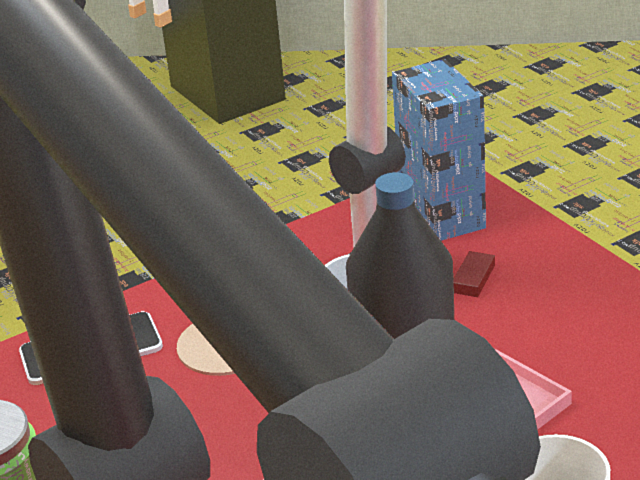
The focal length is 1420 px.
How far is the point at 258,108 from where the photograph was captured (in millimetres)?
3842

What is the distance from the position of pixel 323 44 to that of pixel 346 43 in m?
2.776

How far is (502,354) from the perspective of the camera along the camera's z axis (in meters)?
1.401

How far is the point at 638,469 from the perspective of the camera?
1275 mm

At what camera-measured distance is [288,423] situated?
676 millimetres

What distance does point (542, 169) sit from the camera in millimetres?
3482

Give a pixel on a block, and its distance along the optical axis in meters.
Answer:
[473, 273], 1.519 meters

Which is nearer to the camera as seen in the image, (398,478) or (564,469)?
(398,478)

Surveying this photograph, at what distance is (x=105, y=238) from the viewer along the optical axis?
3.324ft

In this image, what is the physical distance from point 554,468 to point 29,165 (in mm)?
539

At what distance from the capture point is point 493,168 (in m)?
3.504

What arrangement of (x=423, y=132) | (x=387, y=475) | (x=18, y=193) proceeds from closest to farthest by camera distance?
(x=387, y=475)
(x=18, y=193)
(x=423, y=132)

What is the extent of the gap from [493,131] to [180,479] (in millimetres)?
2670

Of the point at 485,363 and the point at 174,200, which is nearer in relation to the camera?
the point at 485,363

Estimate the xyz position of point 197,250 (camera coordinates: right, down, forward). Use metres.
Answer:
(-0.065, 0.006, 0.753)

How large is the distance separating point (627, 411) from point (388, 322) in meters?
0.319

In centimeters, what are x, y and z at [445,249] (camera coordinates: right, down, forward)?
(10.2, 0.8, 116.0)

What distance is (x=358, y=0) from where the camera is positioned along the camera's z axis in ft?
4.329
